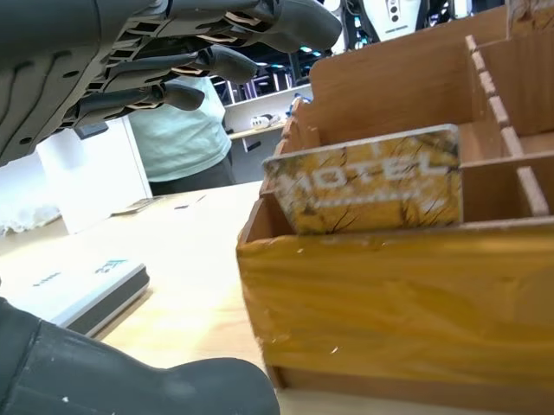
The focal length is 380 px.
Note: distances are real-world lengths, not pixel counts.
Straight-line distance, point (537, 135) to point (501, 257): 15.8 cm.
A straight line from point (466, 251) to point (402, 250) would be 1.8 cm long.
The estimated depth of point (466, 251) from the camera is 12.3 cm.
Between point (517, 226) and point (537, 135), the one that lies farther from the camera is point (537, 135).
